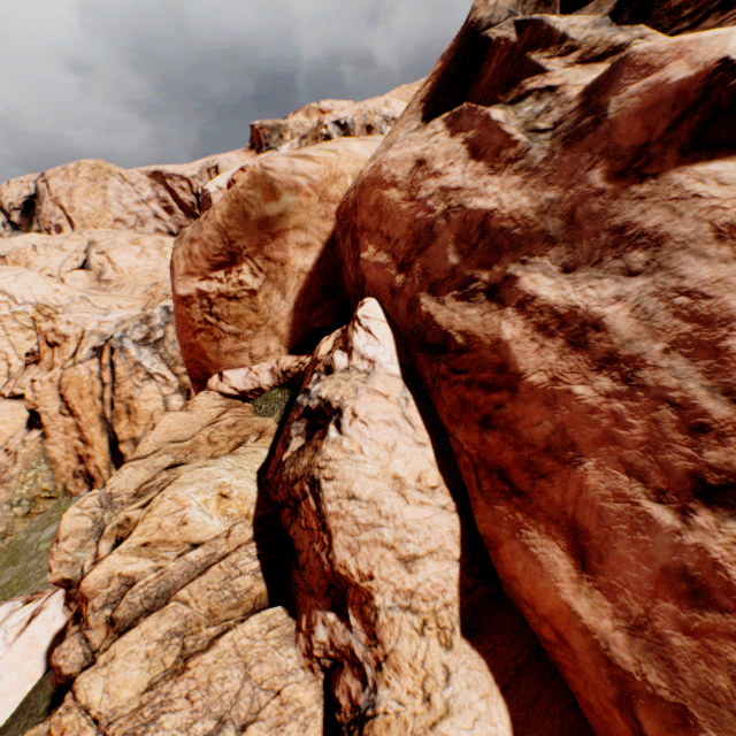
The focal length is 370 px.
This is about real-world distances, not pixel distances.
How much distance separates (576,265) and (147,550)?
4.43 metres

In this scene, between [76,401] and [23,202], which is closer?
[76,401]

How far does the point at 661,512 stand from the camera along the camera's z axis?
1873mm

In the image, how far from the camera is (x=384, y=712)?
2.49 metres

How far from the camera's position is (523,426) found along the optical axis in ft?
8.09

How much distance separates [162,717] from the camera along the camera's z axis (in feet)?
9.75

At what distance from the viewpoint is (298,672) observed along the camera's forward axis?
3020 millimetres

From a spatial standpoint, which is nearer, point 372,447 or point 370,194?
point 372,447

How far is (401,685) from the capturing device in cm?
254

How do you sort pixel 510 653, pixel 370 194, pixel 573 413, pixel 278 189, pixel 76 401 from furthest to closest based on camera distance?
1. pixel 76 401
2. pixel 278 189
3. pixel 370 194
4. pixel 510 653
5. pixel 573 413

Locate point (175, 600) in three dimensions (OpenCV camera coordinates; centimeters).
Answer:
(-173, 209, 330)

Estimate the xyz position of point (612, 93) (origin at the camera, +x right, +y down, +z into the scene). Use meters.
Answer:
(1.64, -1.84, 2.47)

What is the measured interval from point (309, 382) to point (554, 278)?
2.21 m

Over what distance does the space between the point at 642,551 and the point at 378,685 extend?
77.8 inches

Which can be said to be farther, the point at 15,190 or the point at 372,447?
the point at 15,190

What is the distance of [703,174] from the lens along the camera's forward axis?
2.14 meters

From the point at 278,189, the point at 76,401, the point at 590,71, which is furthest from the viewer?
the point at 76,401

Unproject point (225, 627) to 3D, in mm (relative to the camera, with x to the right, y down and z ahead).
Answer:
(-1239, 2263, 3211)

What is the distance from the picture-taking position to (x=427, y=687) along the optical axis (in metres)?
2.49

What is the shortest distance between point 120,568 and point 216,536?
85cm

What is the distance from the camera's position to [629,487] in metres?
1.99

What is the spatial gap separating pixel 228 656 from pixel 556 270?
398cm

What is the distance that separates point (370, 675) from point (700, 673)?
1986mm
